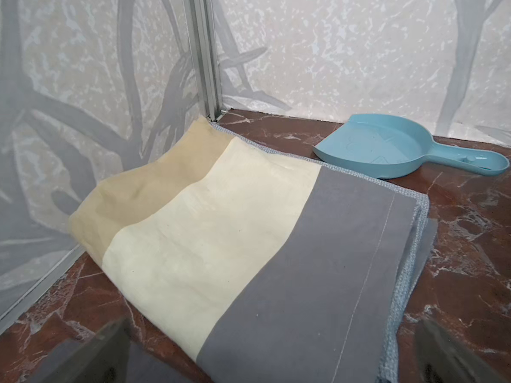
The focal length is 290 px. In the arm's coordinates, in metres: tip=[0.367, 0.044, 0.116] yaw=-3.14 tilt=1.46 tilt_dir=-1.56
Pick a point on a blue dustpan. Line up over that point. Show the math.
Blue dustpan: at (381, 145)
Where the gripper would land: below the image
Gap right in the image ~ 0.147 m
Gap up in the image ~ 0.288 m
Image right, in the arm's axes = (cos(yaw), sin(yaw)) = (cos(-3.14), sin(-3.14)) = (-1.000, -0.002)
Image up, in the arm's axes = (-sin(yaw), cos(yaw)) = (0.002, -1.000)
Move = gap right * image right + gap up * image up = 0.147 * (-1.000, -0.002) + 0.288 * (0.002, -1.000) = (-0.146, -0.288) m
Goal = tip + move = (0.367, 0.044) + (-0.146, -0.288) = (0.221, -0.244) m
Length of the move = sqrt((-0.146)**2 + (-0.288)**2) = 0.323 m
Lined up to begin with (within 0.02 m)? 0.323 >= 0.02, so no
